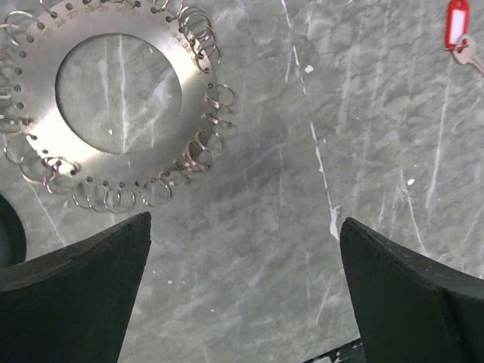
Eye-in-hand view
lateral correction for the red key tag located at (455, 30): right
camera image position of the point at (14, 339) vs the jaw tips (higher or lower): lower
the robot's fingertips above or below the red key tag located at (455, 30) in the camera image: below
